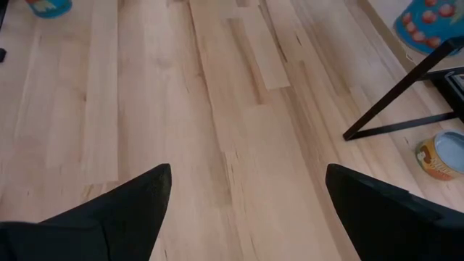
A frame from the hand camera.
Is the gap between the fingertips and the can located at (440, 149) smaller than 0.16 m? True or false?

False

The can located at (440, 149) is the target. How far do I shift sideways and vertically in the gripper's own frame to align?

Right 0.275 m, down 0.077 m

